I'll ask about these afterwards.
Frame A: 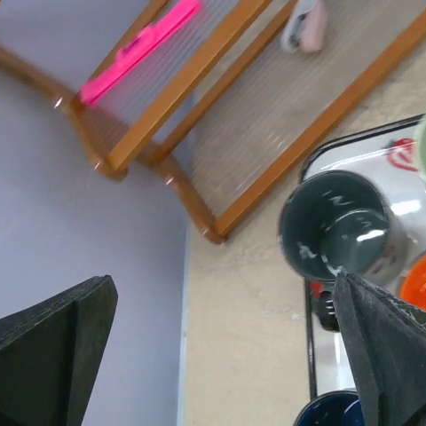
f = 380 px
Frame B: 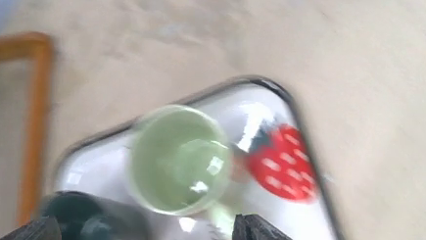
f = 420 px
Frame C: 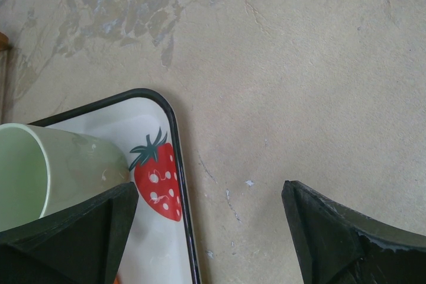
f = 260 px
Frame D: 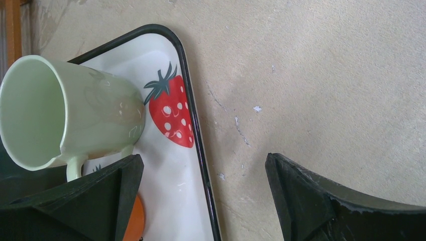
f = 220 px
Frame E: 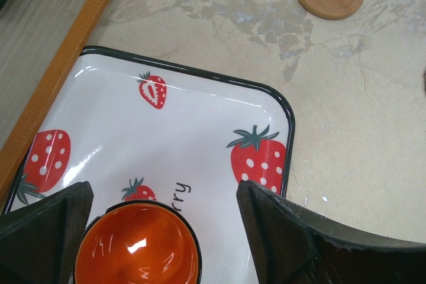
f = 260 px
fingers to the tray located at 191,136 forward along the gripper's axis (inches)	4
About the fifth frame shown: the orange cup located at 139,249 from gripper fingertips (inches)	5
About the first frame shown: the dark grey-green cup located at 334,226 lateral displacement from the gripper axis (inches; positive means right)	4
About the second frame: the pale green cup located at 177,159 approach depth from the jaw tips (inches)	7
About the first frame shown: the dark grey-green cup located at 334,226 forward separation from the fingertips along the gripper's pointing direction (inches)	6
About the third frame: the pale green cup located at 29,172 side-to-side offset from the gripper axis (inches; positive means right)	-6
